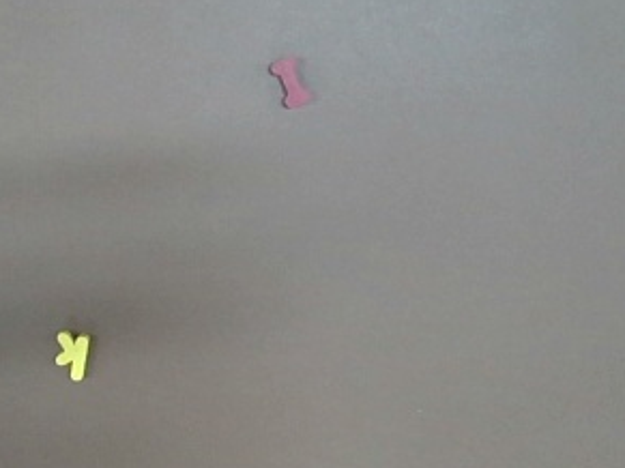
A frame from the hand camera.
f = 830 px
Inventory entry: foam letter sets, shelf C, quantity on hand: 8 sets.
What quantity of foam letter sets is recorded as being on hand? 8 sets
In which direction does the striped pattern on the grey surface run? The grey surface has no striped pattern; it appears plain.
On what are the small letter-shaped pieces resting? The letter-shaped pieces are resting on a plain grey surface.
Could you estimate how far the red letter at (291, 82) is from the camera? 55.5 centimetres
the depth at the point at (108, 423)? 59.5 centimetres
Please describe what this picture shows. The picture shows a yellow piece shaped like the letter K and a dull reddish-pink piece shaped like the letter I, lying apart on a plain grey surface.
